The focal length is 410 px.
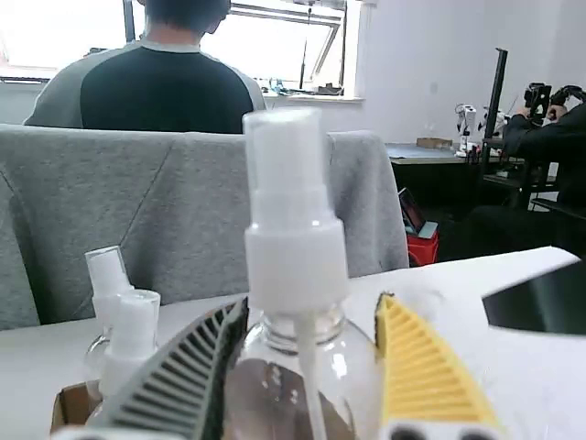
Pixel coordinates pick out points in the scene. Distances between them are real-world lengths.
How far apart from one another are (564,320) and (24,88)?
2.345 meters

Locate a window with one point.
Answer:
[285, 45]

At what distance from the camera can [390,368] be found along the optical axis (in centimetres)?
9.2

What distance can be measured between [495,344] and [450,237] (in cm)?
143.5

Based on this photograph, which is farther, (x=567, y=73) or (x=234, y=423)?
(x=567, y=73)

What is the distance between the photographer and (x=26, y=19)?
1895mm

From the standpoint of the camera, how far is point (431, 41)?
7.852 feet

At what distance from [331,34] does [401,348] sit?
8.082 ft

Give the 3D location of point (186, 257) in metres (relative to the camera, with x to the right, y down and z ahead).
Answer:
(-0.121, 0.040, 0.466)

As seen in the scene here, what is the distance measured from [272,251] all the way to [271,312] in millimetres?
15

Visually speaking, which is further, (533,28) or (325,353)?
(533,28)

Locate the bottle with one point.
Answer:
[276,385]

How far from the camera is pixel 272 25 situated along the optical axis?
7.299ft

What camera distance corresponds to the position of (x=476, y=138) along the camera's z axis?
1.942 m

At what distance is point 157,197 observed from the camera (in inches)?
17.36

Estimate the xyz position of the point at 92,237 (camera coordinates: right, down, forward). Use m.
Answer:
(-0.213, 0.017, 0.439)

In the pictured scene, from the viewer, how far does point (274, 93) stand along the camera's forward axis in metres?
2.243

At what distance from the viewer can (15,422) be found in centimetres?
30.7

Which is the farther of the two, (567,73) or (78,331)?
(567,73)
